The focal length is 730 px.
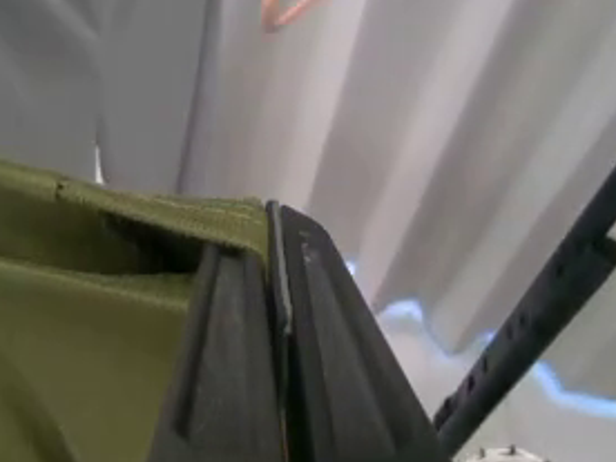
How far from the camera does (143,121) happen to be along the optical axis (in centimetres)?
64.1

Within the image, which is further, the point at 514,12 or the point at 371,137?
the point at 371,137

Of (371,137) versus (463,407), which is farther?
(371,137)

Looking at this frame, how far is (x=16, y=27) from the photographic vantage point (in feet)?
1.682

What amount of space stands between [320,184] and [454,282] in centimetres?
29.8

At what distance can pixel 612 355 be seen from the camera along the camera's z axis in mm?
1326

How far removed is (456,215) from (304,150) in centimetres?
29.1

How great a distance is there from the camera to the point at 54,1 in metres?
0.516

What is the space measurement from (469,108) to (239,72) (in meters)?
0.404

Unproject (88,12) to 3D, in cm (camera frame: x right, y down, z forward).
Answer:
(-16.8, -16.7, 53.9)

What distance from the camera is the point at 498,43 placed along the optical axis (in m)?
1.072

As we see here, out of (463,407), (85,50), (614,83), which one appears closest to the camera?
(85,50)

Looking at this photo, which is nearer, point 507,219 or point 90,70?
point 90,70

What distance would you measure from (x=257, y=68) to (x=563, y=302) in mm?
855

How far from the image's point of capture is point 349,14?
3.787ft

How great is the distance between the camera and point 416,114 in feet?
3.974

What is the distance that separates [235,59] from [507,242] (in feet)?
1.805

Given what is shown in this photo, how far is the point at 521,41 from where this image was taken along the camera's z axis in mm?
1068

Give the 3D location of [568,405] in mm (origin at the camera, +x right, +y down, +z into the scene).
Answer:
(469, 320, 1400)

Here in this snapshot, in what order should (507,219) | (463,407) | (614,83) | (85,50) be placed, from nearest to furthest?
1. (85,50)
2. (463,407)
3. (614,83)
4. (507,219)

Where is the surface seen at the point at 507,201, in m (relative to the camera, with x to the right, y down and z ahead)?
(0.312, -0.046, 1.218)

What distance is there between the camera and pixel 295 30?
121.6cm

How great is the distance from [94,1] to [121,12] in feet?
0.086
